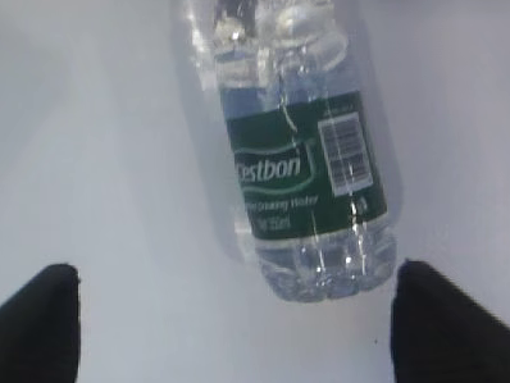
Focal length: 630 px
(1) Is the robot's tool lined up with the bottle at [288, 76], allowing 4 cm of error? Yes or no?
Solution: yes
(2) Distance of the bottle at [288, 76] from the lens (centimetres)?
Solution: 26.3
